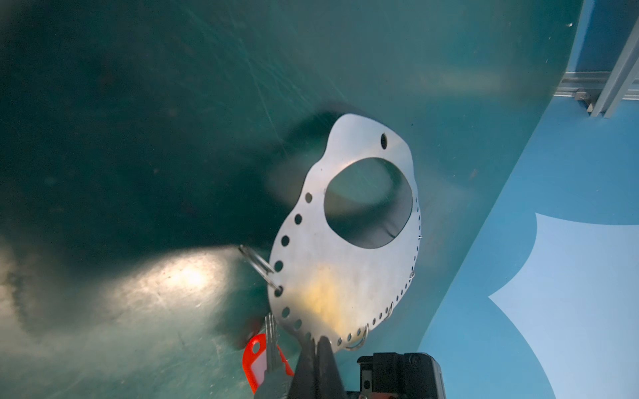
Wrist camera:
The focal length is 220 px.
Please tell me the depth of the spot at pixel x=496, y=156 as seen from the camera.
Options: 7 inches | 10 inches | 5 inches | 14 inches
14 inches
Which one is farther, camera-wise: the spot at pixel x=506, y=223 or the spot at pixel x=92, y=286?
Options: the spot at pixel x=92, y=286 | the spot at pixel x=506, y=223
the spot at pixel x=506, y=223
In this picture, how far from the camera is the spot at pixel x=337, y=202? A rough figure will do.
5 inches.
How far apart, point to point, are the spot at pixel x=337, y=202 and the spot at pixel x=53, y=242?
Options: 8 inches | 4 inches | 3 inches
4 inches
